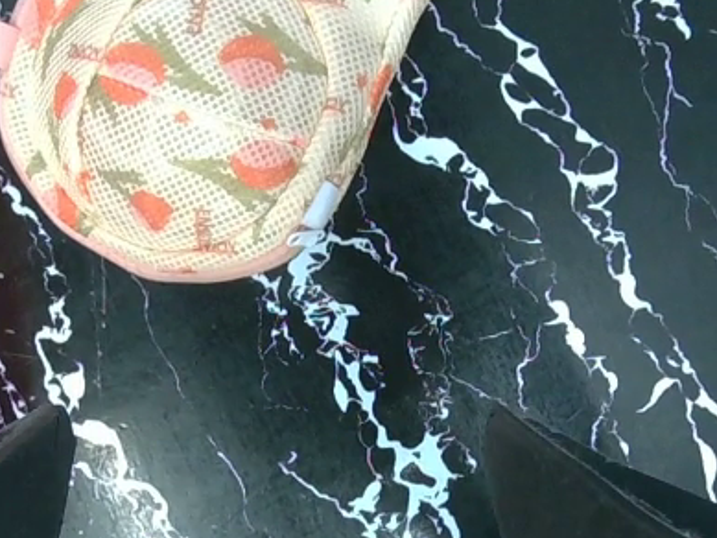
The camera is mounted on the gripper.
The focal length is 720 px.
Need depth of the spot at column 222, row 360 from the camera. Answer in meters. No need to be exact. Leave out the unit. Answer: 0.36
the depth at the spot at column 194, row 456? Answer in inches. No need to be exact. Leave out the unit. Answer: 14
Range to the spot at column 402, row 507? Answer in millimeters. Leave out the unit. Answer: 356
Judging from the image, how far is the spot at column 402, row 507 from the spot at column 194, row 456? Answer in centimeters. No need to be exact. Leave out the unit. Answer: 11
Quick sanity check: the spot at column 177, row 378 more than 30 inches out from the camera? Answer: No.
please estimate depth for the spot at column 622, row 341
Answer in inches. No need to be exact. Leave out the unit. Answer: 14
